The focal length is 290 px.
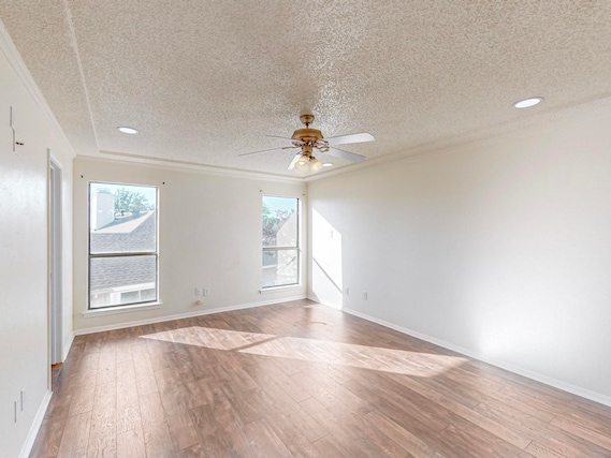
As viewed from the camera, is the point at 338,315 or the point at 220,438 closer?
the point at 220,438

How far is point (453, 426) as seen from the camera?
214 centimetres

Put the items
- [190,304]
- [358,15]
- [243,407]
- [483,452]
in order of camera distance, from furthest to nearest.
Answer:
[190,304] > [243,407] > [483,452] > [358,15]

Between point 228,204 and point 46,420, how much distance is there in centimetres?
362

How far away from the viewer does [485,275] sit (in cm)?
325

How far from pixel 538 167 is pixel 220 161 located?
4.05m

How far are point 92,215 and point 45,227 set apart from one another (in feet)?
6.36

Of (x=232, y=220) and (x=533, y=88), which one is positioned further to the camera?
(x=232, y=220)

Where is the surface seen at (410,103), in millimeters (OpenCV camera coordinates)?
(888, -1054, 2418)

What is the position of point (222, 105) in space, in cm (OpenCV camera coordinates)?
(-70, -105, 253)

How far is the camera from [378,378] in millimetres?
2878

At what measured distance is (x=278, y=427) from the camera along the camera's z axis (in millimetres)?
2192

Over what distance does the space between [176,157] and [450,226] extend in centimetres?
389

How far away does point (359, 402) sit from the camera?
2.48 meters

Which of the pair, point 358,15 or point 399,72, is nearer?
point 358,15

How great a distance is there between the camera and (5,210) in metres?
1.71

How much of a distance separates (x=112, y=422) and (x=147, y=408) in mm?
244

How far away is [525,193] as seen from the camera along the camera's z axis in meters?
2.90

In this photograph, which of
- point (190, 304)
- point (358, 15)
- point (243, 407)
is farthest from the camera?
point (190, 304)

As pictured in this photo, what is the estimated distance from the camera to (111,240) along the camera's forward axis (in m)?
4.43

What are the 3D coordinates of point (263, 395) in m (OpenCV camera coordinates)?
(-0.37, 1.48, 2.62)

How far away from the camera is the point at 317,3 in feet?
4.48

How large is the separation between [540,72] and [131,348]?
4821 millimetres
